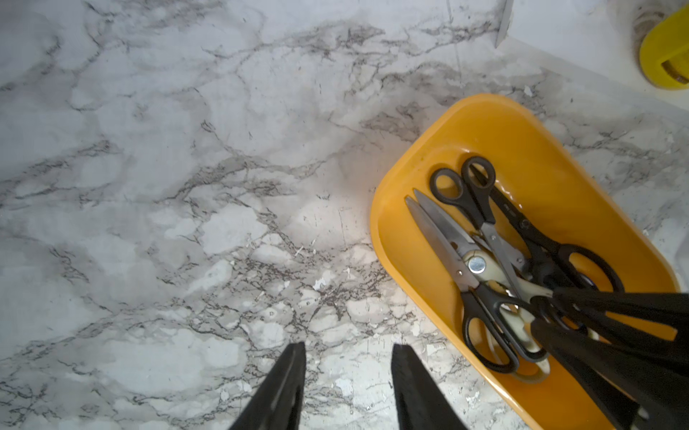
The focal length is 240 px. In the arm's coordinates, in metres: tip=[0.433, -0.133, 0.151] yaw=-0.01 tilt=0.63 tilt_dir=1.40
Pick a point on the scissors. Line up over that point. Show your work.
Scissors: at (482, 300)
Spot straight below the gripper: (331, 299)
Offset right in the picture ≈ 0.135 m
Offset up in the picture ≈ -0.001 m
Picture right, in the arm's axes = (cos(yaw), sin(yaw)) = (cos(-0.01), sin(-0.01)) = (1.000, -0.010)
Picture up, in the arm's axes = (-sin(yaw), cos(yaw)) = (0.010, 1.000)
Move = offset right × picture right + offset up × picture up = 0.135 × (1.000, -0.010) + (-0.001) × (0.010, 1.000) = (0.135, -0.002) m
Target = tip + move = (0.433, -0.133) + (0.135, -0.002) = (0.568, -0.135) m
Length of the move = √(0.135² + (-0.002)²) = 0.135 m
Already lined up (within 0.02 m)? 0.135 ≥ 0.02, so no
